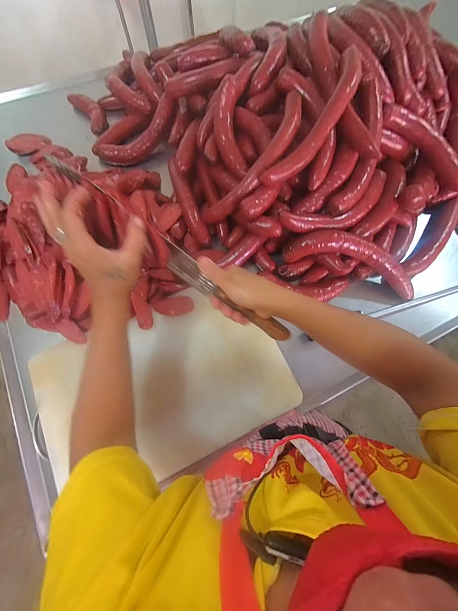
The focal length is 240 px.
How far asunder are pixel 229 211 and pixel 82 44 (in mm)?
1828

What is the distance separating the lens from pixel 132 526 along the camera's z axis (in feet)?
0.669

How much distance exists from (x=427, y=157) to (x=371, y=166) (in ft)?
0.524

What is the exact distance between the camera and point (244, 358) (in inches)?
18.30

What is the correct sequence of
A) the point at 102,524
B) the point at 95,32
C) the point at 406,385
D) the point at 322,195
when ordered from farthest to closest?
the point at 95,32
the point at 322,195
the point at 406,385
the point at 102,524

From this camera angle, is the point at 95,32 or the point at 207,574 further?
the point at 95,32

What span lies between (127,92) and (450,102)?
788mm

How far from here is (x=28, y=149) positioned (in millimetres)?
615

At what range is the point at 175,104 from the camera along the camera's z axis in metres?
0.591

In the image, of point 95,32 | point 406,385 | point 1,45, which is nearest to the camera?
point 406,385

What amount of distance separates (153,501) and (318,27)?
81.1 centimetres

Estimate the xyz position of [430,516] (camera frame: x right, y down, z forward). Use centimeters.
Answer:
(15.1, 15.8, 17.8)

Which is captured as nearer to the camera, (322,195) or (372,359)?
(372,359)

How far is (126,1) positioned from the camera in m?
1.278

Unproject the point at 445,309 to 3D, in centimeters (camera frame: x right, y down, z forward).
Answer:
(105.7, 1.7, 115.9)

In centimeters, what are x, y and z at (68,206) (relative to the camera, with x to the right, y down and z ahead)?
(-18.4, -11.3, 27.1)

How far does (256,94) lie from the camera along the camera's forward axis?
1.630 feet

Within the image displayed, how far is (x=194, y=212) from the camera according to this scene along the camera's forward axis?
0.522m

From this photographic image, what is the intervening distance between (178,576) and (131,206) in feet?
1.755

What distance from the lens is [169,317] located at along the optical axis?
47.4cm

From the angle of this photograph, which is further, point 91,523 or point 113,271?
point 113,271

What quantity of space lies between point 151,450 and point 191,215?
0.464m

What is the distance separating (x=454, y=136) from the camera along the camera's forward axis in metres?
0.578
